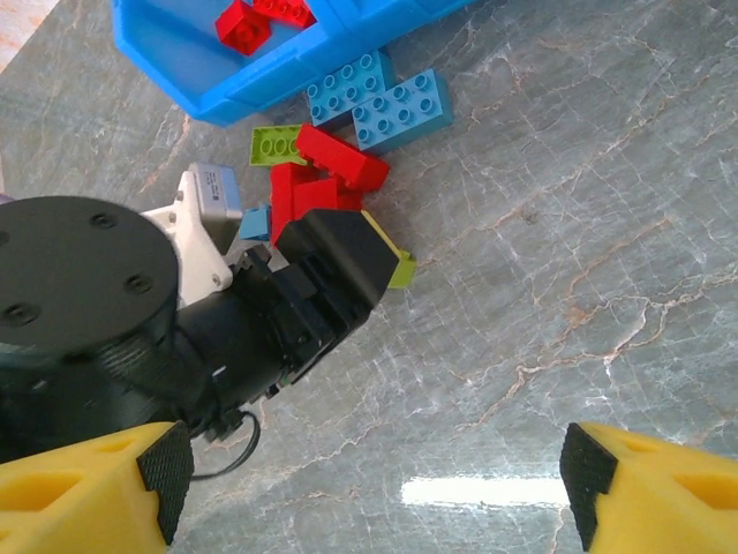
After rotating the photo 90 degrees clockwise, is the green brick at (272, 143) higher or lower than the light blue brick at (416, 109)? higher
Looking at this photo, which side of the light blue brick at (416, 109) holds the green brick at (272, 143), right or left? left
